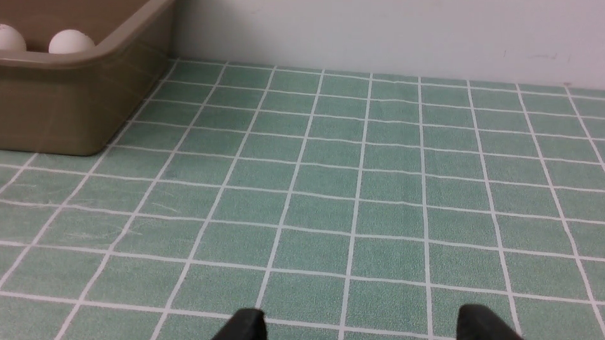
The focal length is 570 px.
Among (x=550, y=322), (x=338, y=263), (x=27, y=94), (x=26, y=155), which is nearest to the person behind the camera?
(x=550, y=322)

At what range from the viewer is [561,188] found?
42.2cm

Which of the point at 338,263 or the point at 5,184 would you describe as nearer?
the point at 338,263

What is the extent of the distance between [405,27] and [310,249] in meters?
0.293

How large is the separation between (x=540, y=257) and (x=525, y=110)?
8.35 inches

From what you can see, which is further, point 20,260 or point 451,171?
point 451,171

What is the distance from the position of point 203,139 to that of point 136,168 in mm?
61

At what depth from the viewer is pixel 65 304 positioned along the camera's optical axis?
0.325 metres

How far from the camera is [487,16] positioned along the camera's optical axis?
0.547 m

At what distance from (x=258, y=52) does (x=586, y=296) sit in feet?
1.302

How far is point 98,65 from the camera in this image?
39.1 cm

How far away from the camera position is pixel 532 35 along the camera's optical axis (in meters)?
0.551

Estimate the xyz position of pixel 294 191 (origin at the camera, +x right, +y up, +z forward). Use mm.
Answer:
(-6, -15, 416)

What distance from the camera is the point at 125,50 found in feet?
1.335

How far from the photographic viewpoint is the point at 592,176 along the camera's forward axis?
1.431 ft

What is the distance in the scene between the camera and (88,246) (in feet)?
1.195

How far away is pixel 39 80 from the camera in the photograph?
1.304ft

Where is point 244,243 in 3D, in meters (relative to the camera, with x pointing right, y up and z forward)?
(-0.037, -0.047, 0.368)

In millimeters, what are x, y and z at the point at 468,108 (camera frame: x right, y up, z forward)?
(155, 57, 530)

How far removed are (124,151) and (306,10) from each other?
0.749ft

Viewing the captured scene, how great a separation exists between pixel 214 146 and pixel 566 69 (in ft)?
1.168

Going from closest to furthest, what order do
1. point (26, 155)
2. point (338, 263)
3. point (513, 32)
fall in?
point (338, 263) → point (26, 155) → point (513, 32)
